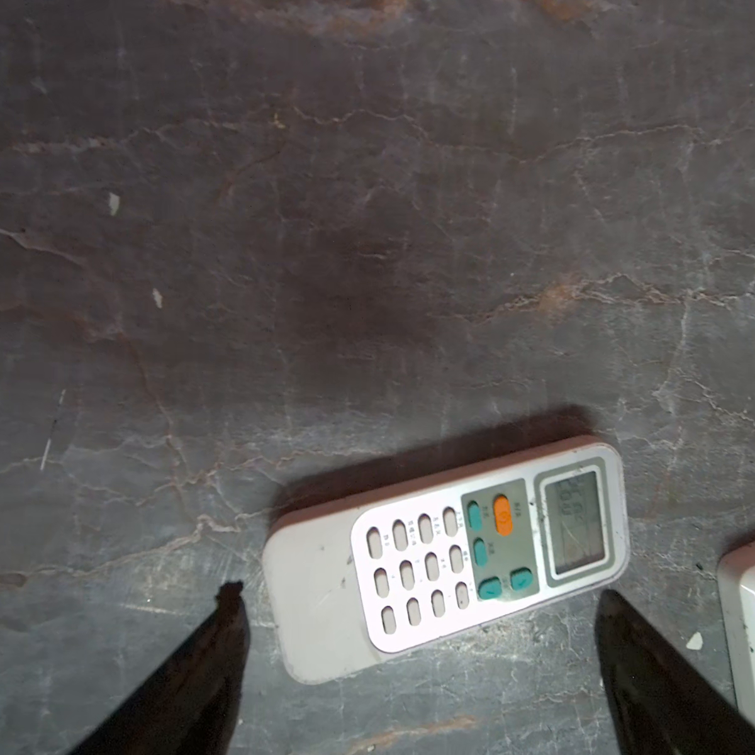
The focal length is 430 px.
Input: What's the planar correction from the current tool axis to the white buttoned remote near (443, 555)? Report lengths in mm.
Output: right 10 mm, down 38 mm
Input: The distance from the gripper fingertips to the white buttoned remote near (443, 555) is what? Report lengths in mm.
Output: 64 mm
